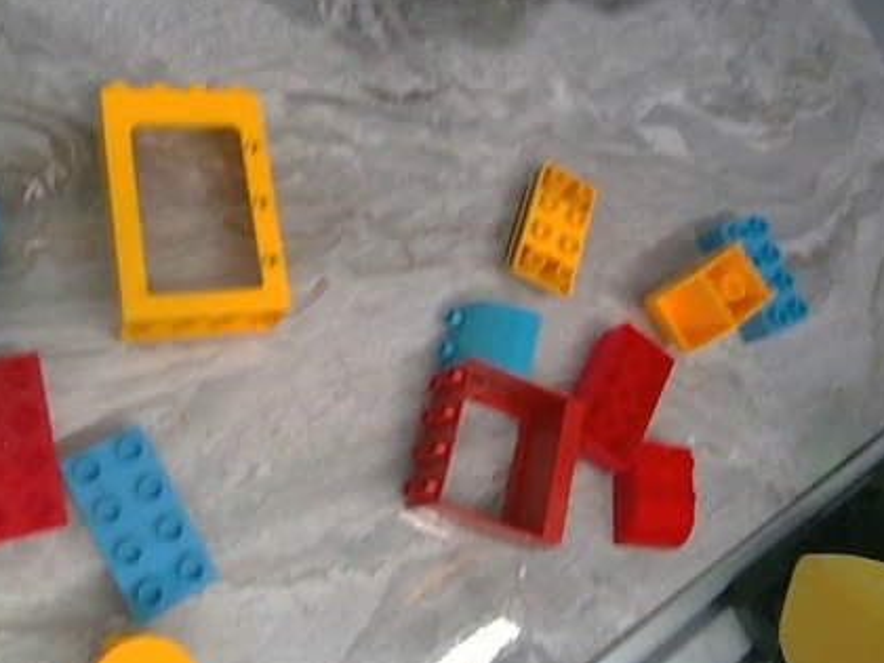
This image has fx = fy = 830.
If the light blue brick near [142, 518] is dragged toward the red brick near [5, 445], which side of the light blue brick near [142, 518] trails, left or right?
right
Would rotating the camera to the left push the red brick near [5, 445] further from the centre of view?
no
